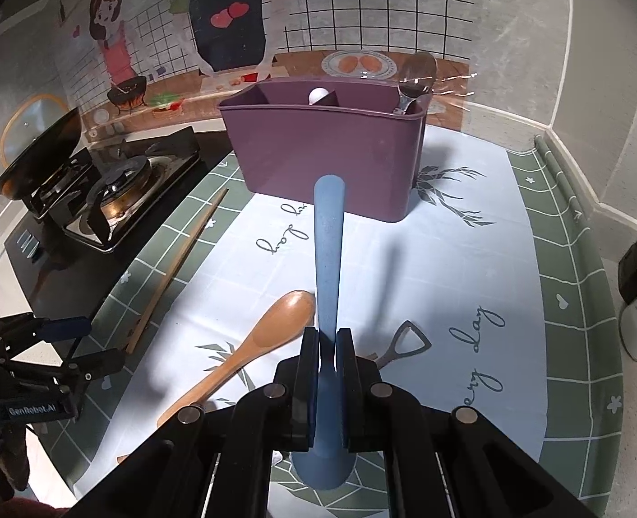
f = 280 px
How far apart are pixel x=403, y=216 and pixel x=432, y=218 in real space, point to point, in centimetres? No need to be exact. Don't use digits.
three centimetres

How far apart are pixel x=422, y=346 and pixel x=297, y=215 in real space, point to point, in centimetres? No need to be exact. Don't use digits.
seventeen centimetres

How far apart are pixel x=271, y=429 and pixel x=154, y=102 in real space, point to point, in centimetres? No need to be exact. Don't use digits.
seventy-five centimetres

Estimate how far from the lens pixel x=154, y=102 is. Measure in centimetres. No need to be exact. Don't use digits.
fifty-two centimetres

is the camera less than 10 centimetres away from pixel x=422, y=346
no

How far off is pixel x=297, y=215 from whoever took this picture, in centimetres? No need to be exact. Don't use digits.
twenty-seven centimetres

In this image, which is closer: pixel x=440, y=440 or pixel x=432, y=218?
pixel x=440, y=440

